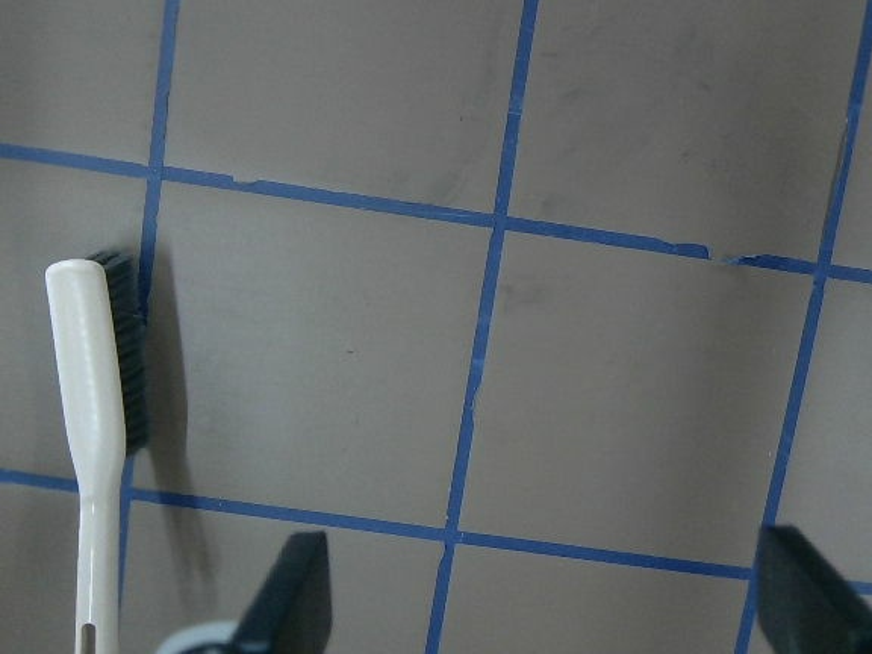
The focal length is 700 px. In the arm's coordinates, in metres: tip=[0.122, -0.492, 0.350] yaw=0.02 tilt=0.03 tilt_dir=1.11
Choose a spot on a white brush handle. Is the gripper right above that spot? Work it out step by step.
White brush handle: pixel (85, 350)
Where the gripper would land: (499, 339)
Gap right in the picture ≈ -0.267 m
Gap up in the picture ≈ 0.004 m
Picture right, in the arm's axes = (cos(yaw), sin(yaw)) = (cos(0.02), sin(0.02)) = (1.000, 0.020)
Picture up, in the arm's axes = (-sin(yaw), cos(yaw)) = (-0.020, 1.000)
Move = gap right × picture right + gap up × picture up = -0.267 × (1.000, 0.020) + 0.004 × (-0.020, 1.000) = (-0.267, -0.001) m
New position = tip + move = (0.122, -0.492) + (-0.267, -0.001) = (-0.145, -0.493) m
Distance to move = √((-0.267)² + (-0.001)²) = 0.267 m
Lined up (within 0.02 m)? 0.267 ≥ 0.02, so no
